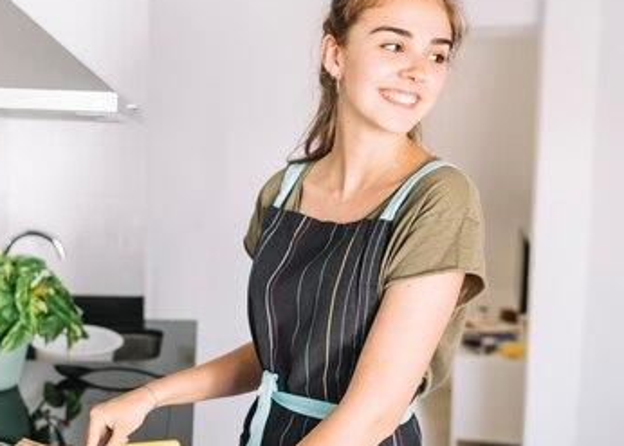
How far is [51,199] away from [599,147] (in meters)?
1.89

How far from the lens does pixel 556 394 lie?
2910 mm

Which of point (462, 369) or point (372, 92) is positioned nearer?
point (372, 92)

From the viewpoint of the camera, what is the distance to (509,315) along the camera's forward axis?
436 cm

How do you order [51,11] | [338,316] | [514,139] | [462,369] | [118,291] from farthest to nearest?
1. [514,139]
2. [462,369]
3. [118,291]
4. [51,11]
5. [338,316]

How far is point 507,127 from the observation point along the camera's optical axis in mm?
5109

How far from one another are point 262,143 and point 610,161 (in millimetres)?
1222

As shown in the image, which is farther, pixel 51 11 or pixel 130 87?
pixel 130 87

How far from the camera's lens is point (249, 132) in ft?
10.1

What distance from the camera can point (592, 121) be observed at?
9.25 feet

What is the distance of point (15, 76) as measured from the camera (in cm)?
117

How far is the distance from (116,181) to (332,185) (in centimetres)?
166

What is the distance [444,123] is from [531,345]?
248 cm

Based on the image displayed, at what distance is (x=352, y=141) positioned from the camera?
3.95ft

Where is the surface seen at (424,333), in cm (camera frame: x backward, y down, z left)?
(-102, 14, -14)

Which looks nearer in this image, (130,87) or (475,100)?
(130,87)

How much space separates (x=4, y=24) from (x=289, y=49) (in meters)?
1.84

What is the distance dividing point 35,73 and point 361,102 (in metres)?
0.50

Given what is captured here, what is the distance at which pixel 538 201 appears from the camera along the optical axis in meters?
2.85

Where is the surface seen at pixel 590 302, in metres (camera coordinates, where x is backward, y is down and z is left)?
(-2.84, 0.27, -0.95)

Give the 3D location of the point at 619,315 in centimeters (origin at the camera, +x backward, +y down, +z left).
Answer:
(-273, 30, -100)

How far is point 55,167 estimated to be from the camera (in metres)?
2.67

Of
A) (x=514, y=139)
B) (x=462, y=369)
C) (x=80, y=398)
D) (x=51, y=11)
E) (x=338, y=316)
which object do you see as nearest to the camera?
(x=338, y=316)
